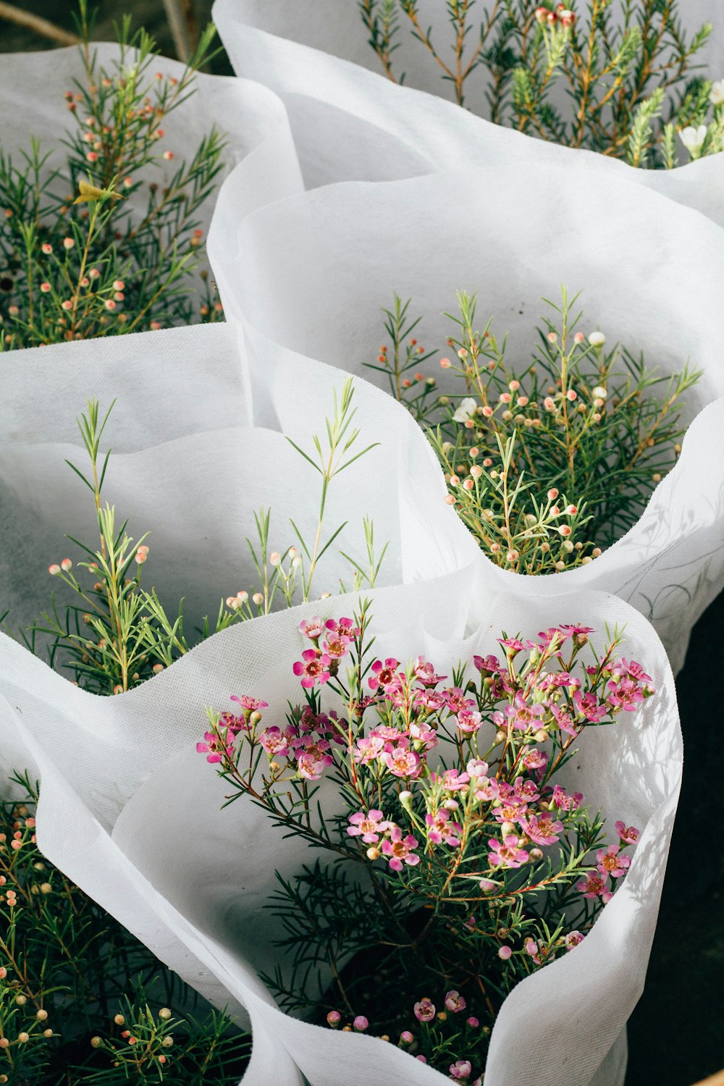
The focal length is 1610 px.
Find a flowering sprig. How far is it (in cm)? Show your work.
Pixel: (433, 821)
Endpoints: (378, 1029), (502, 636)
Span in the image = √((502 − 378)² + (1029 − 636)²) = 412 px
Physical span ≈ 18.0 cm
Depth = focal length × physical span ÷ span in the image = 1610 × 18.0 ÷ 412 = 70.3 cm
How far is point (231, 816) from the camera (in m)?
0.713
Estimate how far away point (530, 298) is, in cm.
86.8
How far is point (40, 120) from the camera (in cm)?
92.0
